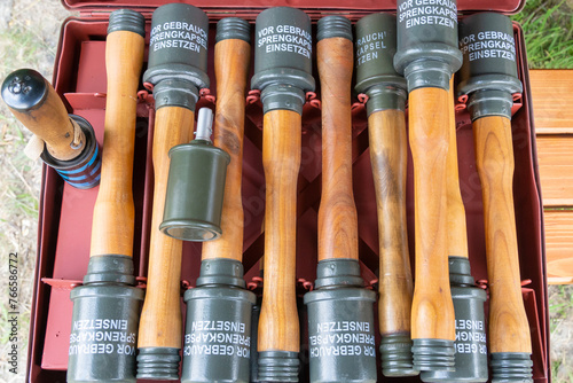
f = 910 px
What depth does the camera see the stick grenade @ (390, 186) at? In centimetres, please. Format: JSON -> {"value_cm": 89.2}
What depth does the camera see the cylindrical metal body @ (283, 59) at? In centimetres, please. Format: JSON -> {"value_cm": 89.4}
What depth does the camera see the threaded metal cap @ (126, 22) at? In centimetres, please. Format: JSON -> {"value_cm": 93.2}
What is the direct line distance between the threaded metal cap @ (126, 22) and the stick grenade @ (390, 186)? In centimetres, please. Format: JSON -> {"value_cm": 31.8}
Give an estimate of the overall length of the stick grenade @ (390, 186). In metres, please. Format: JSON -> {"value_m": 0.358}
